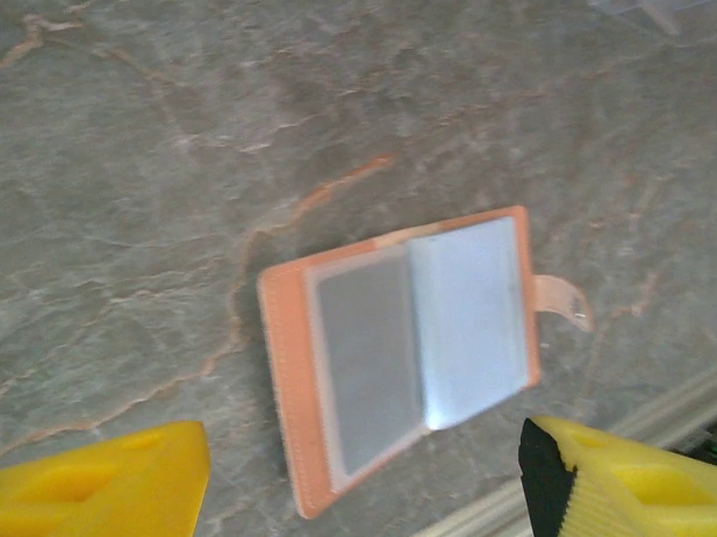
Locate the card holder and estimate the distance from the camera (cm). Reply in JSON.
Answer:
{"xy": [396, 365], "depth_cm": 20.5}

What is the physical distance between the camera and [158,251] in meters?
0.165

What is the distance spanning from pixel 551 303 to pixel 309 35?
19.9 centimetres

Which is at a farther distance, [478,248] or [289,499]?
[478,248]

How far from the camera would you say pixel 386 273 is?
0.199 meters

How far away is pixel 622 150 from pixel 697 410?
0.792 ft

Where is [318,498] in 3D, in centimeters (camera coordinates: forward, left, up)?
(18.4, 1.6, -9.3)

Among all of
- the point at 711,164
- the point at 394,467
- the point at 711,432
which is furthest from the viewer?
the point at 711,432

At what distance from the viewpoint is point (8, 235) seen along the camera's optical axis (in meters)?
0.143

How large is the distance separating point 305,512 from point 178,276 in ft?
0.348

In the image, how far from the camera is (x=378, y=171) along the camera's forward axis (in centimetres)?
20.7

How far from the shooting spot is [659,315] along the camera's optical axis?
1.105 ft

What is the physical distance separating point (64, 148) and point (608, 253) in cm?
30.2

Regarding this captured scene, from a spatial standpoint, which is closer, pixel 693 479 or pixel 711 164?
pixel 693 479

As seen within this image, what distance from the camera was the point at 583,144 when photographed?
0.277m

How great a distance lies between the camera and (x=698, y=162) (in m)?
0.345

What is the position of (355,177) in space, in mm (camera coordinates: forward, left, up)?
(202, 1, 40)

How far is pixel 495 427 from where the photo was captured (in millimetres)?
260
